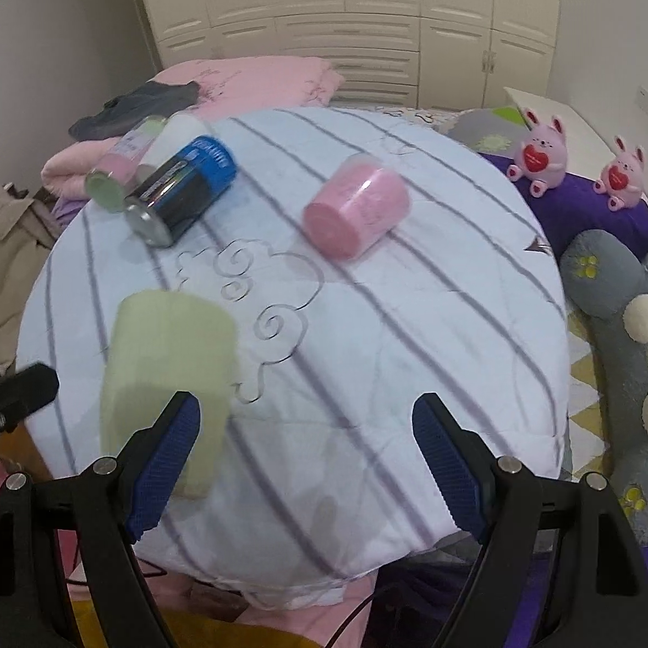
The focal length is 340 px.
The width across the pink container at pixel (363, 199) works out to 59 mm.
